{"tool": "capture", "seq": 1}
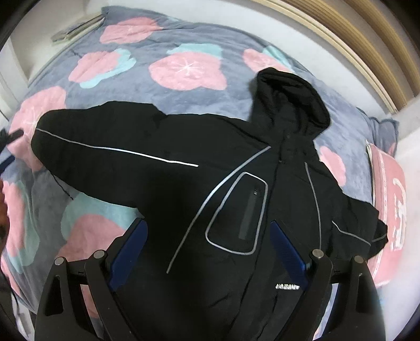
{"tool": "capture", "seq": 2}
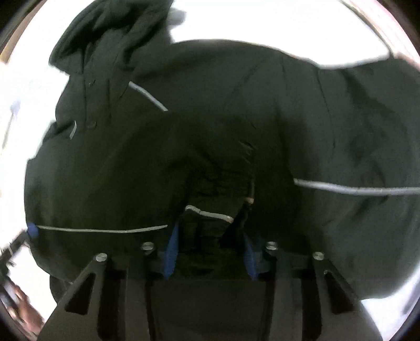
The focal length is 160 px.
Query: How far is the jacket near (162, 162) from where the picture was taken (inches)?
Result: 5.5 inches
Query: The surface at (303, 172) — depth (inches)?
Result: 4.6 inches
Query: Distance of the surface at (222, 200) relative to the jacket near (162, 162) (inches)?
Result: 2.4 inches
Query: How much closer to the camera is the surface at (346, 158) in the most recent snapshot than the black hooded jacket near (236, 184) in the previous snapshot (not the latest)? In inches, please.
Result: 9.0 inches
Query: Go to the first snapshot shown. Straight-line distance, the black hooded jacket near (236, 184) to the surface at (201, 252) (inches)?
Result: 6.1 inches
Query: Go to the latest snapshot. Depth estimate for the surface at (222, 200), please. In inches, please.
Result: 4.8 inches
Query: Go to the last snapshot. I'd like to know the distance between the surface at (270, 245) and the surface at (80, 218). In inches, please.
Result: 8.0 inches
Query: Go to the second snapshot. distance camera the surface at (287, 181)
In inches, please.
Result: 4.7 inches
